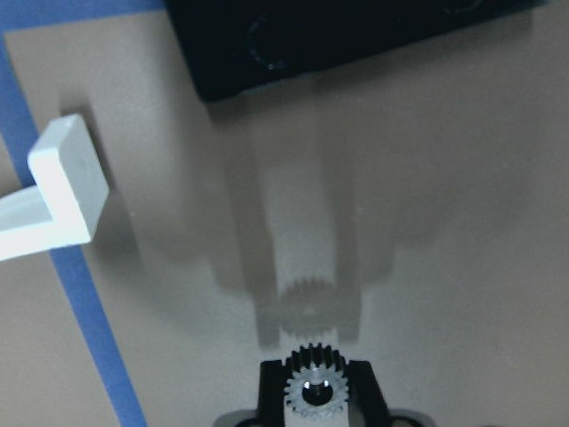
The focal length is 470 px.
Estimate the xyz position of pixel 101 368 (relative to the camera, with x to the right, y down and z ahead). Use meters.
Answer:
(-0.071, 0.060, 0.182)

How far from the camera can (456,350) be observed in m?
0.187

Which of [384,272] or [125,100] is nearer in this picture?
[125,100]

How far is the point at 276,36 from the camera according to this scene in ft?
0.392

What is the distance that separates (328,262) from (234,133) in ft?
0.183

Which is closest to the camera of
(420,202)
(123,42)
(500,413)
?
(123,42)

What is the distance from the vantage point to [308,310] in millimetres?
173

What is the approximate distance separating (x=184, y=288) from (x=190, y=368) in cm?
4.0

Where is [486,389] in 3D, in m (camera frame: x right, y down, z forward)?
(0.087, 0.076, 0.200)

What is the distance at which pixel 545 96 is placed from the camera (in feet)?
0.454

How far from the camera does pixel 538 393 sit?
203 millimetres

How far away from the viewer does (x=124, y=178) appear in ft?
0.469

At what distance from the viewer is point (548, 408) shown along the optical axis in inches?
8.23

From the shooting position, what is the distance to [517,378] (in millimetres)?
198

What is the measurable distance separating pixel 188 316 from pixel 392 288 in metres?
0.075

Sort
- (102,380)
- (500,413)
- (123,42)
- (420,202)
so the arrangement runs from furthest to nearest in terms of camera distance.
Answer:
(500,413), (102,380), (420,202), (123,42)

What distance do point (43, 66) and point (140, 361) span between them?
0.366 ft

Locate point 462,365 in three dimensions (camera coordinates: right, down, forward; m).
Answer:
(0.073, 0.063, 0.192)

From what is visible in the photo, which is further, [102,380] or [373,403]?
[102,380]

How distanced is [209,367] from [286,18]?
0.434ft

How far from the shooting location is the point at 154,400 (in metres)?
0.192

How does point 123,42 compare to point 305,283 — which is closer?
point 123,42

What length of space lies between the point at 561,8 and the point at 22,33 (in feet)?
0.466
